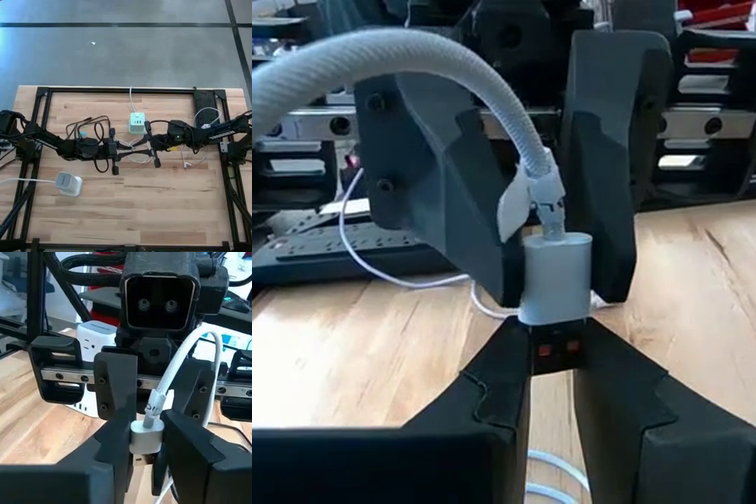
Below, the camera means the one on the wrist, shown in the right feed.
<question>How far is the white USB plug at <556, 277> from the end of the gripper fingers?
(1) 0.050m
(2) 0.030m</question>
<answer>(2)</answer>
